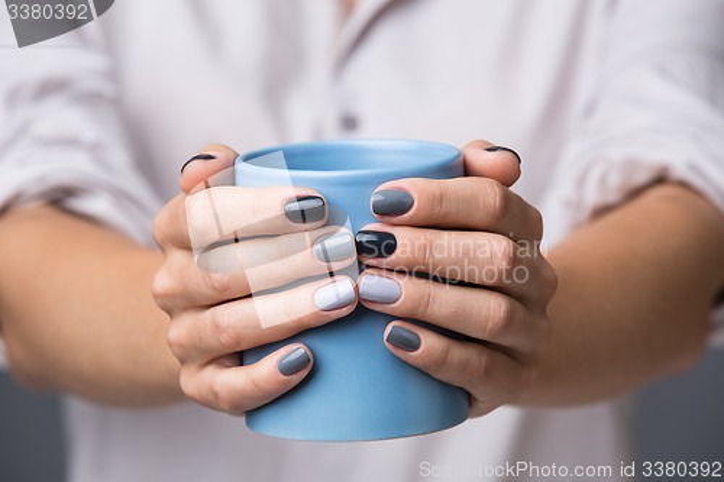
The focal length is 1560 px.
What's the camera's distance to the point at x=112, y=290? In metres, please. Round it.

Around 0.70 metres

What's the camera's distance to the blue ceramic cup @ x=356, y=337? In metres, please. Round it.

Around 0.55 metres

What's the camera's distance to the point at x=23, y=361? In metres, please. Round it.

Around 0.77 metres

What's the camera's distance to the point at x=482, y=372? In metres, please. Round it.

Around 0.58 metres

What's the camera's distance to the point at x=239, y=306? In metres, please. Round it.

Around 0.56 metres

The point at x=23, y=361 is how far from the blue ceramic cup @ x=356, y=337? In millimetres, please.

Around 279 millimetres

